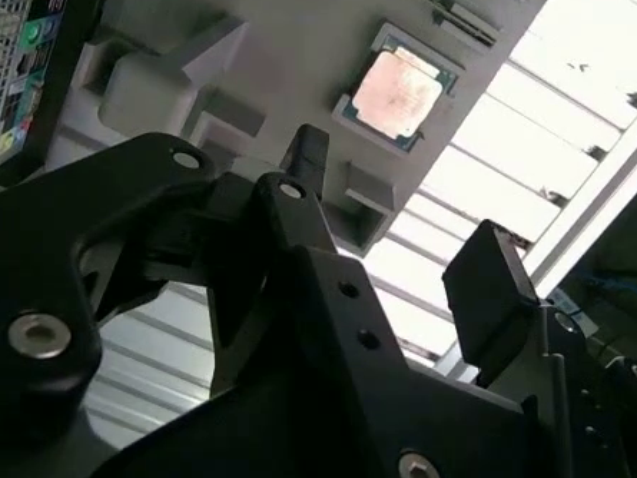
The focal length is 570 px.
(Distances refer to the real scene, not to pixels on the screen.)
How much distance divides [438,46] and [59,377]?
1.018ft

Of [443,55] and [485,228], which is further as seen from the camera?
[443,55]

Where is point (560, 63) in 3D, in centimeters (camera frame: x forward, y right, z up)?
(33.2, 14.7, 10.7)

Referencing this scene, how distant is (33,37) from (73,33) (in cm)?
3.0

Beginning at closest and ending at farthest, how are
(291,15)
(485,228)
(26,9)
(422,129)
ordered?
(485,228) → (26,9) → (291,15) → (422,129)

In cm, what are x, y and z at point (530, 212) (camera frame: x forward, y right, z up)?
(38.0, 14.6, 1.8)

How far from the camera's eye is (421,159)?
1.187 feet

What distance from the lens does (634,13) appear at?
315 millimetres

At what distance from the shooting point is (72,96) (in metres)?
0.364

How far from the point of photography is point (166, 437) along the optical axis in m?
0.064

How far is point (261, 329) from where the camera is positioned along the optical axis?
0.314 ft

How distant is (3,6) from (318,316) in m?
0.262

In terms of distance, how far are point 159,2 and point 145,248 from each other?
0.898 feet

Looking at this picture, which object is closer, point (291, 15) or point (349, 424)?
point (349, 424)

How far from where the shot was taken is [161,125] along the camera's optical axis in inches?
8.61

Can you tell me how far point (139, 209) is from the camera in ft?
0.298

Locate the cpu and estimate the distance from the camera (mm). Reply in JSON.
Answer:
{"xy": [395, 89], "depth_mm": 327}

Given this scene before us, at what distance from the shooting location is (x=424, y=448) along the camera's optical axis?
0.065 metres
